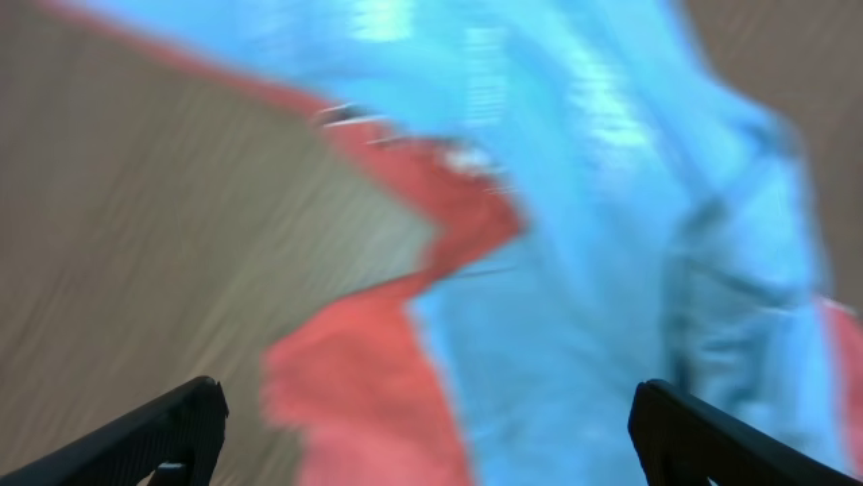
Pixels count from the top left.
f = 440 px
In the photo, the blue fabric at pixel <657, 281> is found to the right of the gripper.
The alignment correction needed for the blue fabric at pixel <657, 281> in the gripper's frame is 0.118 metres to the right and 0.041 metres down.
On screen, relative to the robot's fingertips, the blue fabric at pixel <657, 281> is higher.
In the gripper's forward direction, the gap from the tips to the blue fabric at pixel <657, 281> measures 0.126 metres.
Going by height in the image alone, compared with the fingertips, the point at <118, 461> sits lower.
